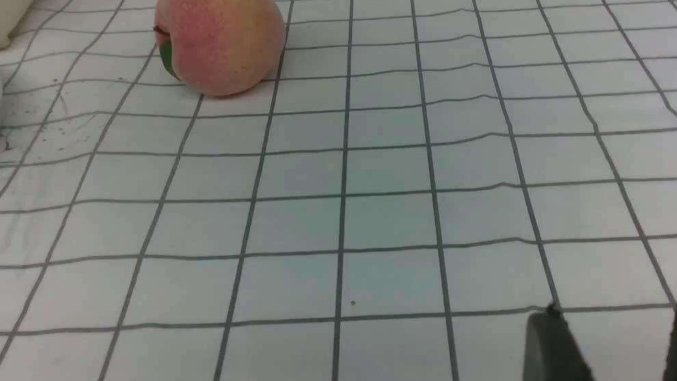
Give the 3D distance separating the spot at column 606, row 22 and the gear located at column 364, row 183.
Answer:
There isn't a gear in this view.
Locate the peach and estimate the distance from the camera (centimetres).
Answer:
column 219, row 31, 36.8 cm
